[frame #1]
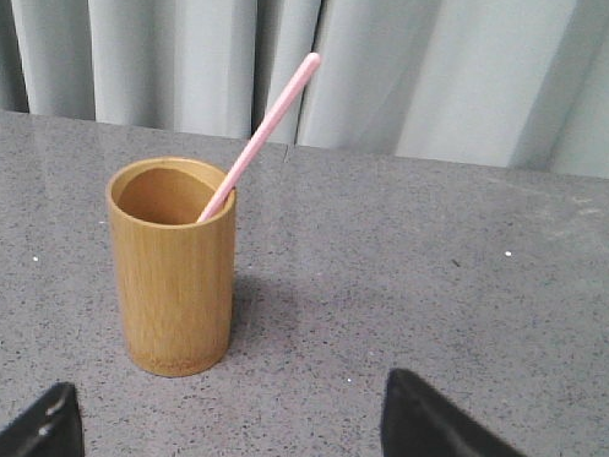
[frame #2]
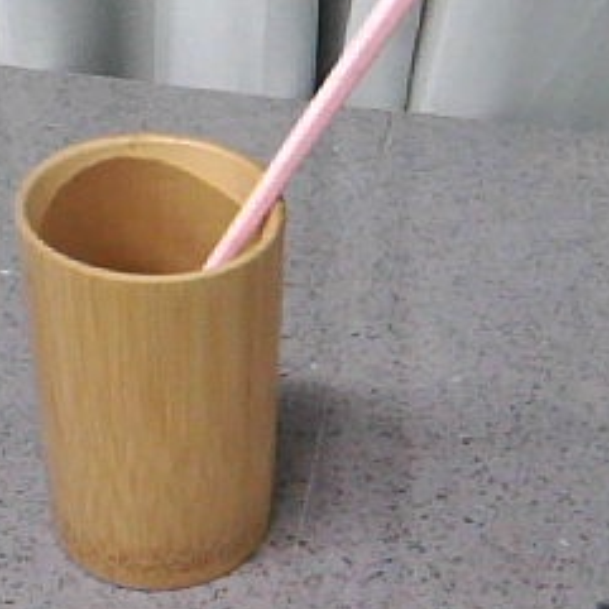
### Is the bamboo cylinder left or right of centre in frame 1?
Left.

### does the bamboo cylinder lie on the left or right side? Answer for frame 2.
Left.

